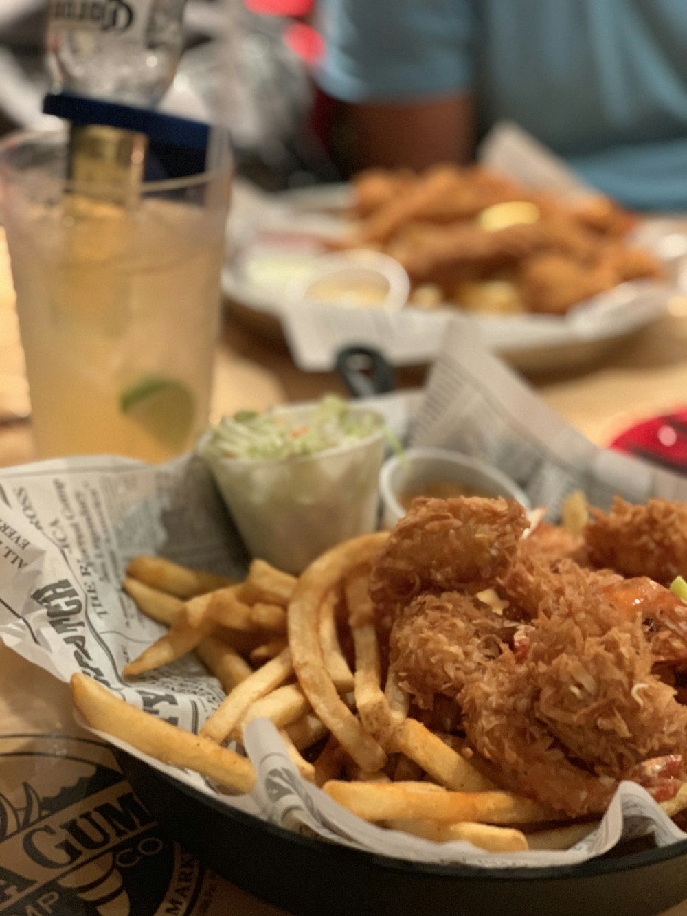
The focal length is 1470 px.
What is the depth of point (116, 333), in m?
0.617
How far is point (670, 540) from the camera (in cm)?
52.0
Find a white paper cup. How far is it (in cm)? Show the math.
Pixel: (301, 495)
Edge pixels: (230, 510), (376, 481)
Size in the image = √((376 - 230)² + (510 - 481)²) = 149 px
Physical size ≈ 5.9 cm
Depth = focal length · physical size / size in the image = 1470 · 5.9 / 149 = 58.2 cm
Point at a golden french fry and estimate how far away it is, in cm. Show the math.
Pixel: (312, 649)
Edge pixels: (323, 554), (358, 765)
Size in the image = √((358 - 323)² + (765 - 554)²) = 214 px
Physical size ≈ 7.2 cm
Depth = focal length · physical size / size in the image = 1470 · 7.2 / 214 = 49.5 cm
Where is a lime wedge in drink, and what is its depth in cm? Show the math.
Pixel: (161, 409)
Edge pixels: (129, 385), (189, 431)
Size in the image = √((189 - 129)² + (431 - 385)²) = 76 px
Physical size ≈ 3.3 cm
Depth = focal length · physical size / size in the image = 1470 · 3.3 / 76 = 63.8 cm
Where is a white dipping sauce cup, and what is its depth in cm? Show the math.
Pixel: (434, 472)
Edge pixels: (379, 479), (510, 477)
Size in the image = √((510 - 379)² + (479 - 477)²) = 131 px
Physical size ≈ 5.6 cm
Depth = focal length · physical size / size in the image = 1470 · 5.6 / 131 = 62.8 cm
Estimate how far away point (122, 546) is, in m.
0.554
